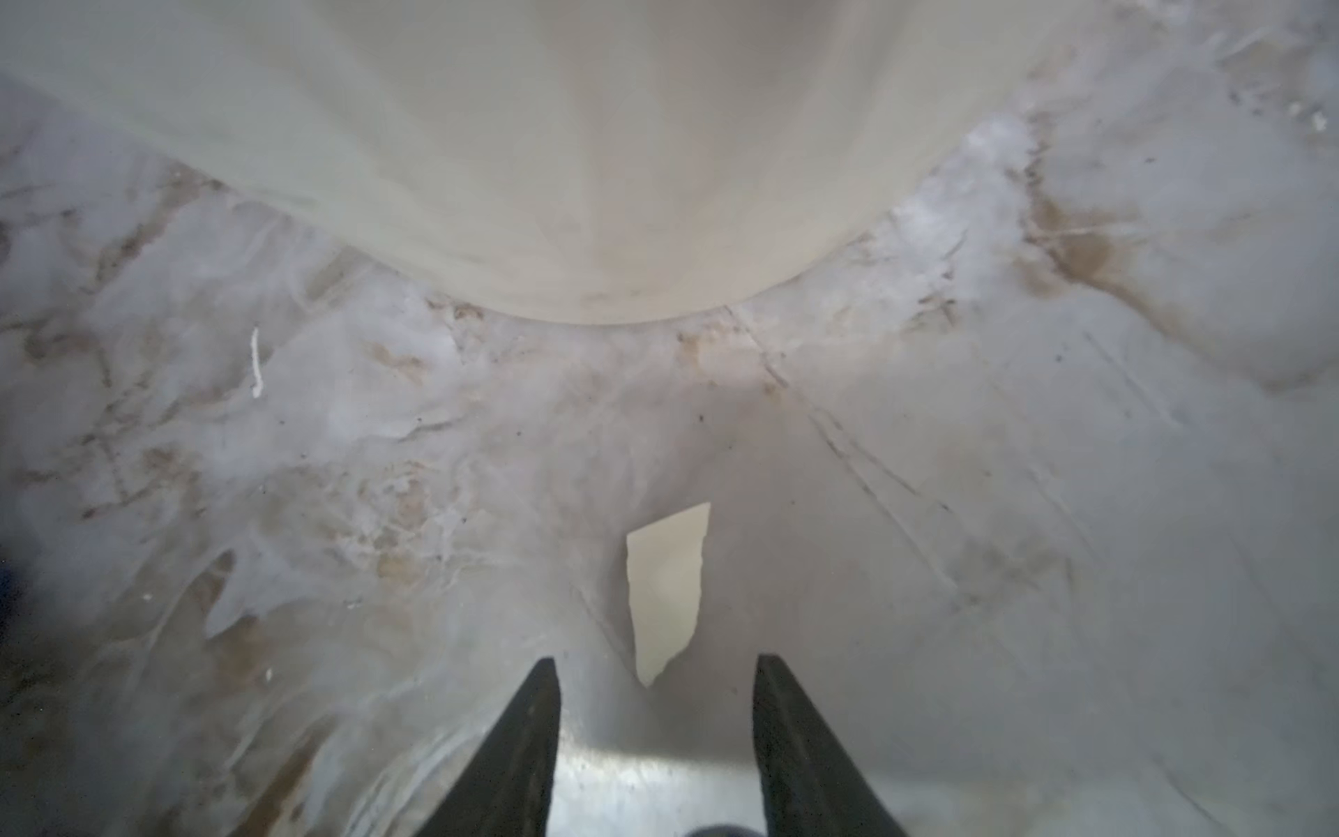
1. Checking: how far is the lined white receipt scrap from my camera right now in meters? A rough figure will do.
0.12
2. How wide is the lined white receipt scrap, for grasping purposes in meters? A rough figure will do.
0.02
